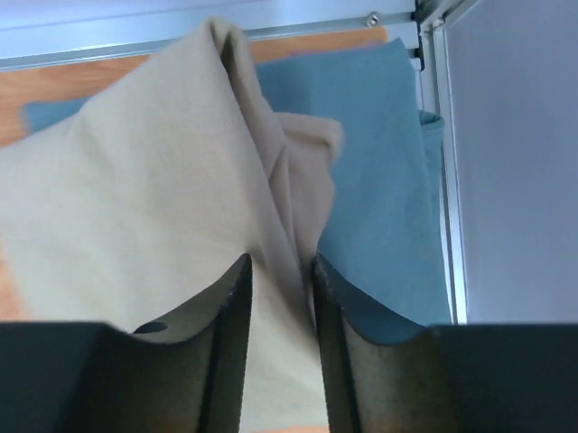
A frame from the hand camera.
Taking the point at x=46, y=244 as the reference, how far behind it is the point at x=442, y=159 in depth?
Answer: Along the depth axis, the point at x=442, y=159 lies beyond the point at x=46, y=244 by 7.5 cm.
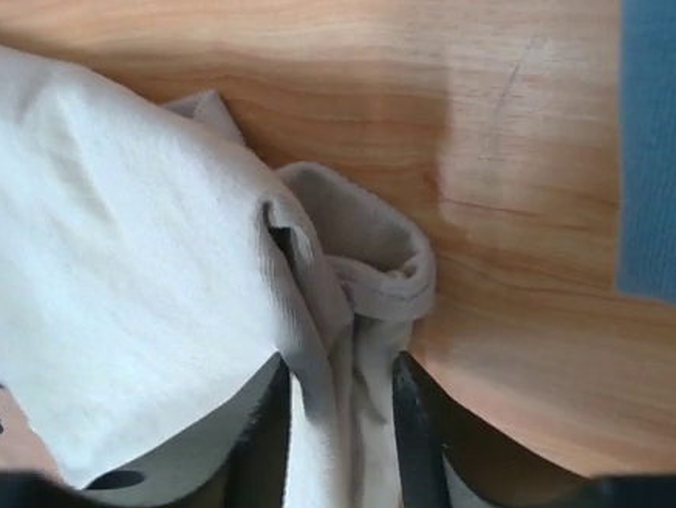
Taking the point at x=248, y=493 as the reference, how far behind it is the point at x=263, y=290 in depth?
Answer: Along the depth axis, the point at x=263, y=290 lies beyond the point at x=248, y=493 by 4.6 cm.
